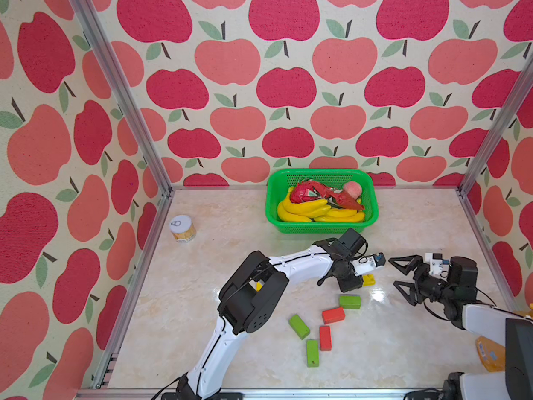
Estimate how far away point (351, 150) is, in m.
1.148
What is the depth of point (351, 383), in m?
0.796
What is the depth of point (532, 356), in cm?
45.2
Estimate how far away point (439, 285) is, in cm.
78.6
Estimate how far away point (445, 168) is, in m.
1.211
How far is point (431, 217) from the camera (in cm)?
114.8
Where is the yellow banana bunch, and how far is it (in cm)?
(320, 211), 104.7 cm
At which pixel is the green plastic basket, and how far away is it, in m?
(278, 181), 1.153 m
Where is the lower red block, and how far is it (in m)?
(325, 331), 0.863 m
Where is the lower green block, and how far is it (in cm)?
(312, 353), 82.5 cm
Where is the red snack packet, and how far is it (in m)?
(304, 191), 1.106 m
